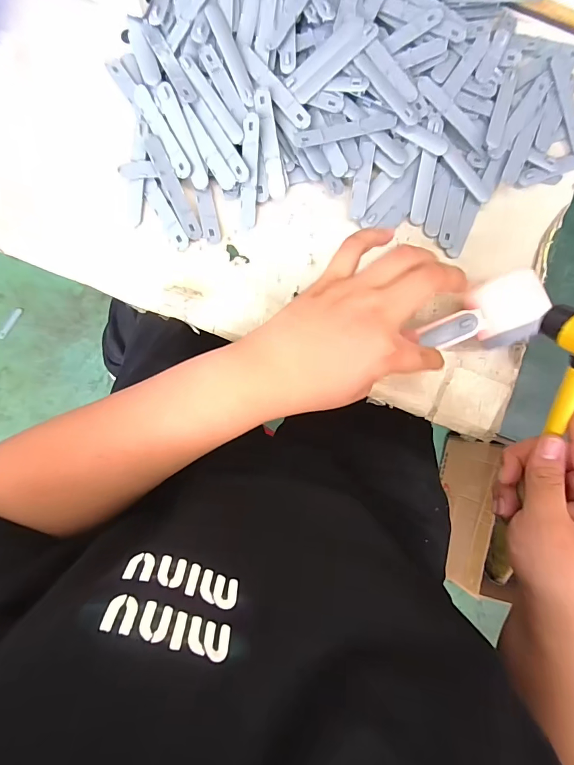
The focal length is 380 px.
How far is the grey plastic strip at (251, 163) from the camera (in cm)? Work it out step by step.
Edge pixels: (252, 112), (247, 229)
Real span: about 10.4 cm
Span in the image = sqrt((252 - 247)^2 + (229 - 112)^2) = 117 px
Depth = focal length * real span / span in the image = 380 * 10.4 / 117 = 33.8 cm
